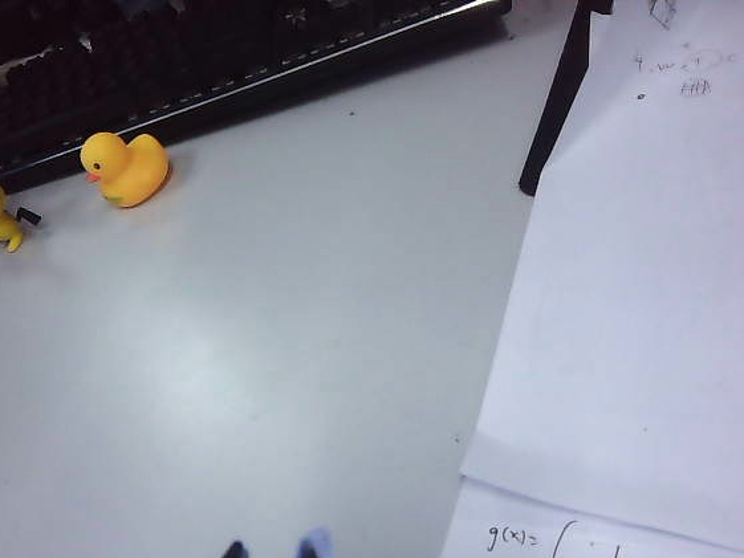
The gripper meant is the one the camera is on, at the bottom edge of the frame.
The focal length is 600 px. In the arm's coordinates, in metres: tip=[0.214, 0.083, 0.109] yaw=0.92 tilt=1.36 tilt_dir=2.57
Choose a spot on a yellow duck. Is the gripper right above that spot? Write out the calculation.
Yellow duck: at (127, 165)
Where the gripper would land: below the picture
Gap right in the picture: about -0.142 m
Gap up in the picture: about 0.276 m
Picture right, in the arm's axes = (cos(yaw), sin(yaw)) = (cos(0.92), sin(0.92)) = (0.606, 0.796)
Picture up, in the arm's axes = (-sin(yaw), cos(yaw)) = (-0.796, 0.606)
Move = gap right * picture right + gap up * picture up = -0.142 * (0.606, 0.796) + 0.276 * (-0.796, 0.606) = (-0.306, 0.054) m
Target = tip + move = (0.214, 0.083) + (-0.306, 0.054) = (-0.092, 0.137) m
Distance to move = sqrt((-0.306)^2 + 0.054^2) = 0.311 m
Lined up (within 0.02 m)? 0.311 >= 0.02, so no
